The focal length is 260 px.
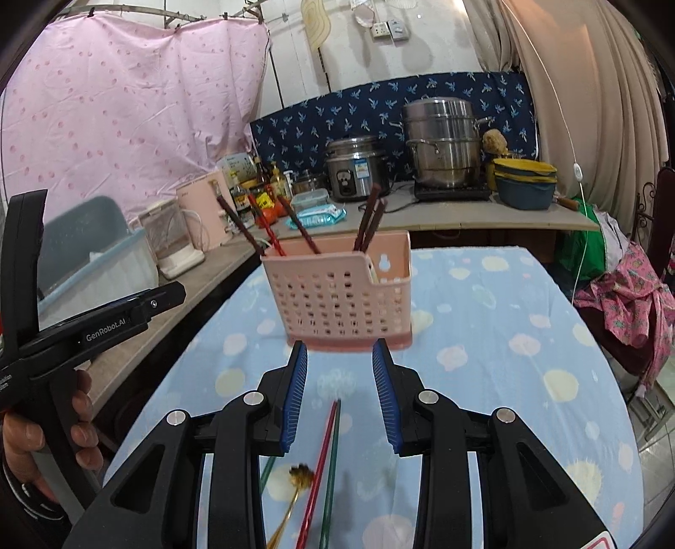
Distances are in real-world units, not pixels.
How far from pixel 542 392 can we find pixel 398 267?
254 millimetres

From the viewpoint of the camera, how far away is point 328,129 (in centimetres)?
112.8

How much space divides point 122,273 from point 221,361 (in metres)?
0.316

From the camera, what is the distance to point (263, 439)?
62 mm

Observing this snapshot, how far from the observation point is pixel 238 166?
1.173 metres

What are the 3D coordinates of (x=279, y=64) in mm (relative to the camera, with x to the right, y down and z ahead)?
(-337, -1224, 1051)

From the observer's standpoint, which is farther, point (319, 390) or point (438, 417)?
point (319, 390)

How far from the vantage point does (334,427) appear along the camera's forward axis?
0.847 ft

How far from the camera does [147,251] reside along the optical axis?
0.496 metres

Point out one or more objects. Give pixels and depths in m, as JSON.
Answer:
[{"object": "gold spoon", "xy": [299, 484], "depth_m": 0.200}, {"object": "green chopstick", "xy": [333, 460], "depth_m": 0.222}, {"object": "pink utensil holder", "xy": [338, 296], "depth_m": 0.321}]

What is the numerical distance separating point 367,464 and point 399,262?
250mm

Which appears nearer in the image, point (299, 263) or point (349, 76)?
point (299, 263)

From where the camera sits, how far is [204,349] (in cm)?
41.0

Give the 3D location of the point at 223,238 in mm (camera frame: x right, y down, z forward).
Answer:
(-390, -153, 811)

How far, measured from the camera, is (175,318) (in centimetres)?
45.3

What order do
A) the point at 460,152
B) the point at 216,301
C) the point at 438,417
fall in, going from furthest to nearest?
the point at 460,152 → the point at 216,301 → the point at 438,417

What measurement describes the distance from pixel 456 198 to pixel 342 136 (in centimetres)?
66.0

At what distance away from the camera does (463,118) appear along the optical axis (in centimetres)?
66.3
